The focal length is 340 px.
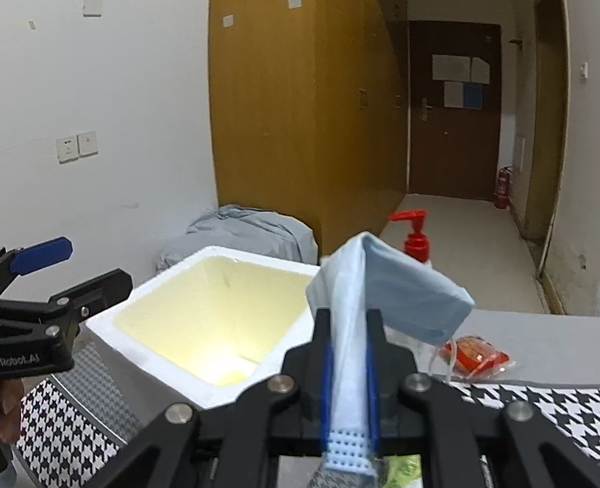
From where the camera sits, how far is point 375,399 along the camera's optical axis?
7.6 centimetres

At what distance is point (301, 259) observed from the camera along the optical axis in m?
1.47

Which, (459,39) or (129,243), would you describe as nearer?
(129,243)

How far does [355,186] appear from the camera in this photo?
6.387ft

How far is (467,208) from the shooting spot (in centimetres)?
317.4

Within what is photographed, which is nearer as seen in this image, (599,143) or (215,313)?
(215,313)

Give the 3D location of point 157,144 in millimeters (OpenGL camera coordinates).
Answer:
(-626, 416, -1302)

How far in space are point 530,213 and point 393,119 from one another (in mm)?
1450

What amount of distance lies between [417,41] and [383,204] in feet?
6.64

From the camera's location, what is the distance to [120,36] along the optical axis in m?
0.98

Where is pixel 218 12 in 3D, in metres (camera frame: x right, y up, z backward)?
(-0.443, 1.119, -1.321)

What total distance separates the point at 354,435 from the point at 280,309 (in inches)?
10.14

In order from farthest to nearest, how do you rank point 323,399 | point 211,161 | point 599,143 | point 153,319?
point 211,161 → point 599,143 → point 153,319 → point 323,399

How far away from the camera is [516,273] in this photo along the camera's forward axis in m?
1.90

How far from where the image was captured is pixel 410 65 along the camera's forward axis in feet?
10.46

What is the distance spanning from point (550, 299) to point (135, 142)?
224.8 cm

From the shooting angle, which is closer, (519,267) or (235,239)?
(235,239)

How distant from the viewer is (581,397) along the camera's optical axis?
26.1 centimetres

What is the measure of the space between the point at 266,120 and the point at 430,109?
2603mm

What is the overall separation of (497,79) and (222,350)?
12.328 ft

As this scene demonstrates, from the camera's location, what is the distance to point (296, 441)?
0.07 m

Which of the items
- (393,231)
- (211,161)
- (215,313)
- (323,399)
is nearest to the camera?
(323,399)

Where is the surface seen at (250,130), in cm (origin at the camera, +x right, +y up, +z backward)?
(-24.3, 52.6, -149.7)
